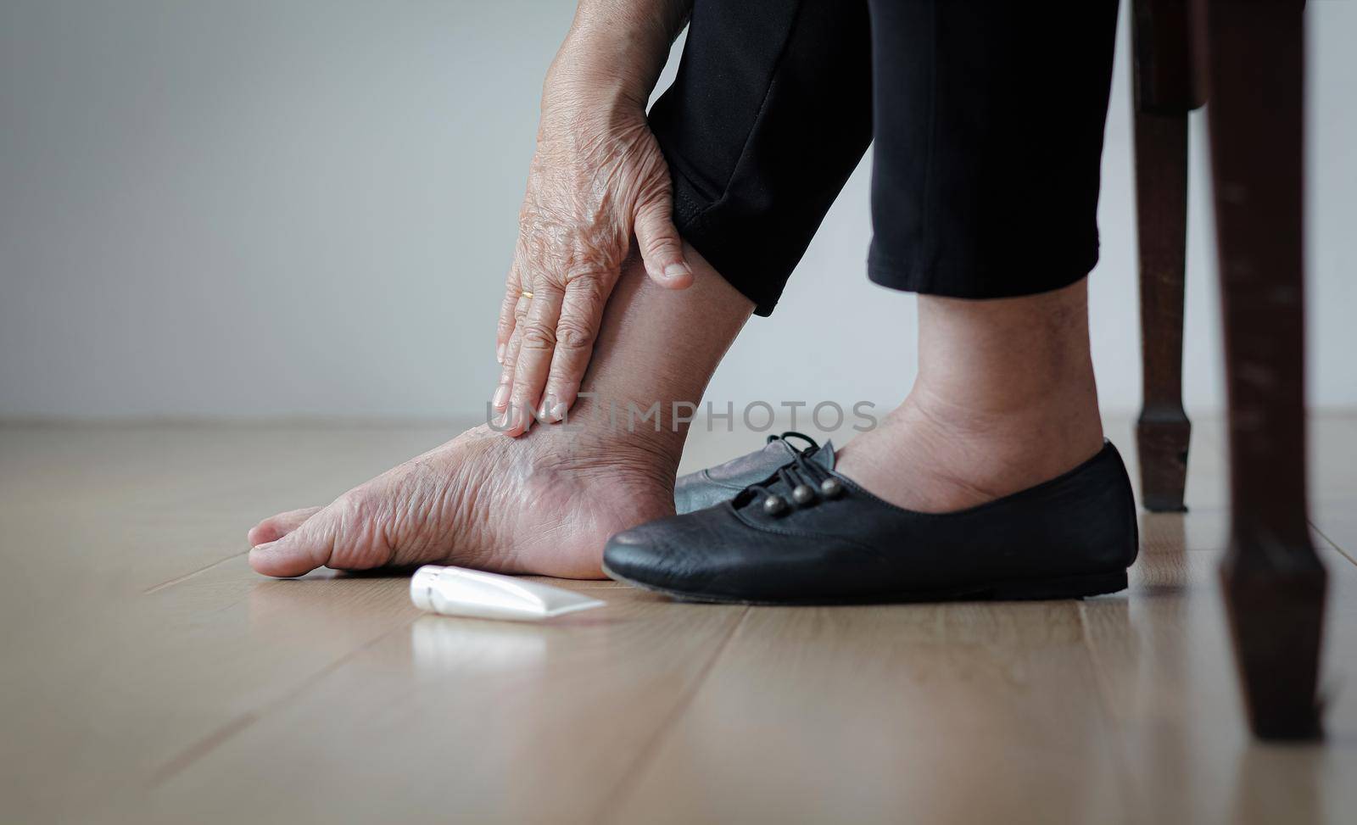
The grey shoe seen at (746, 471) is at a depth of 91.2 cm.
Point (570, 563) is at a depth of 83.3 cm.
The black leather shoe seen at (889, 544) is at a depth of 74.1 cm.
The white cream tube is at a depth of 73.2 cm.
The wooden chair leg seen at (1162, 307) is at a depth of 104.1 cm.
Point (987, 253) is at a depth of 69.1 cm.
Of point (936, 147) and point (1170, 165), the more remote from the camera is point (1170, 165).
